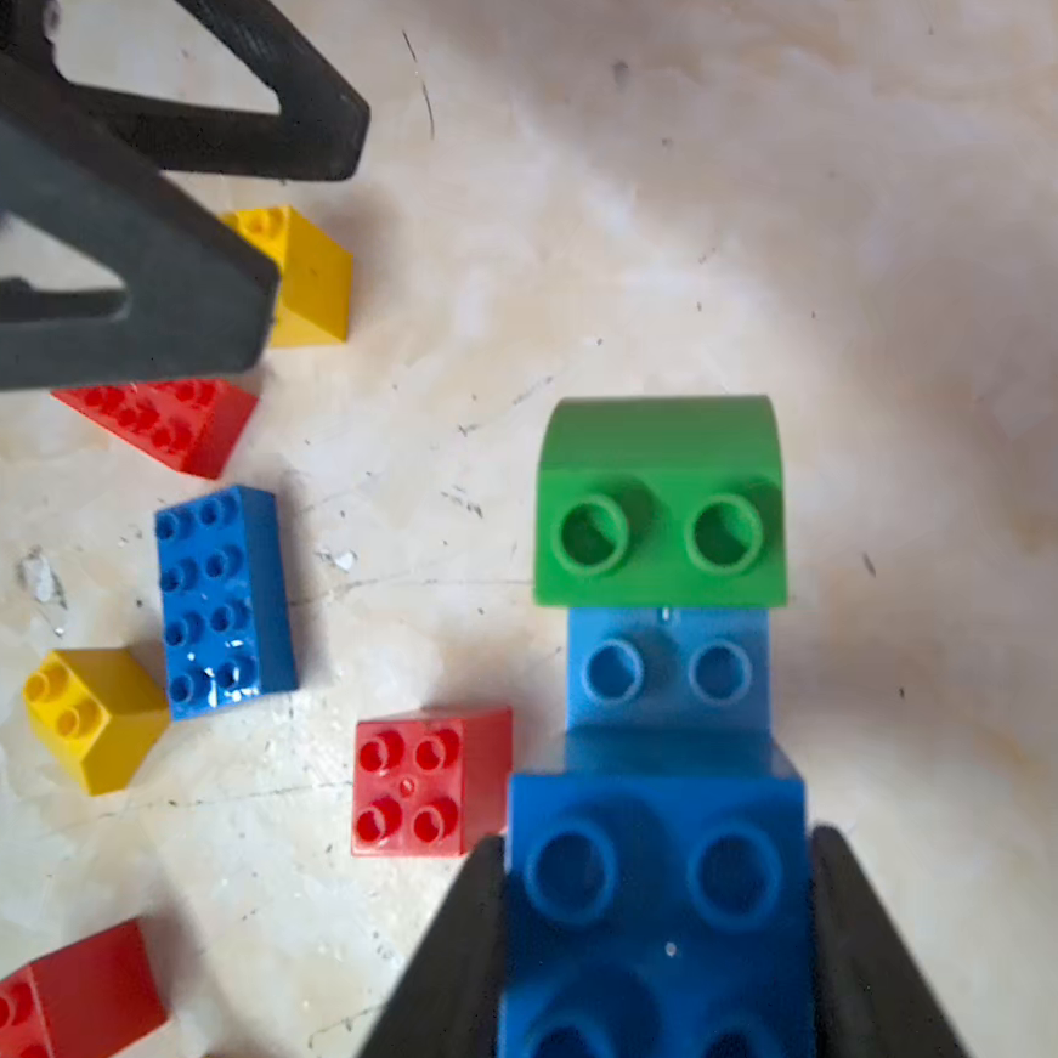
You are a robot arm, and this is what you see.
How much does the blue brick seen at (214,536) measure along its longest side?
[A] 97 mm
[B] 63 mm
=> [B] 63 mm
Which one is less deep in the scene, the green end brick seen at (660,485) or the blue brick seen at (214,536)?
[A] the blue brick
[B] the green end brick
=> [B] the green end brick
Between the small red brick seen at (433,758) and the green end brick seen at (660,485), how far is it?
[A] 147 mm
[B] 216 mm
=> [A] 147 mm
